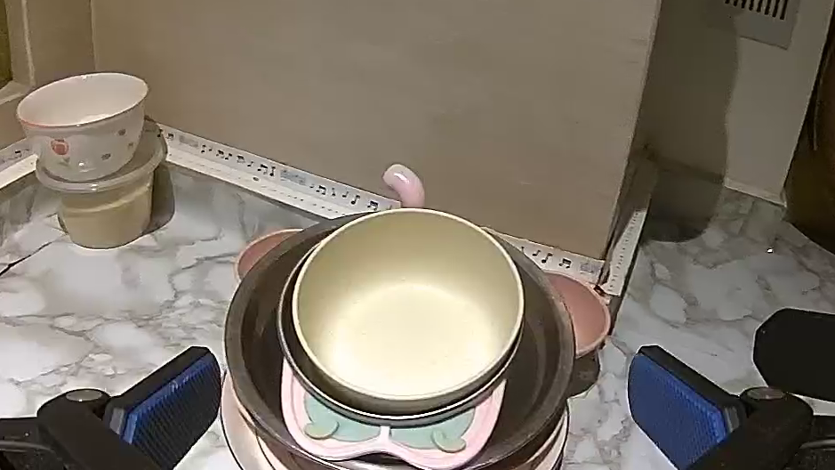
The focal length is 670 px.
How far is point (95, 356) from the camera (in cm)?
41.9
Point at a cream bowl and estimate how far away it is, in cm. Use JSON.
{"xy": [410, 302], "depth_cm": 36.3}
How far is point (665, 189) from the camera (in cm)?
64.9
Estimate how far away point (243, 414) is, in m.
0.335
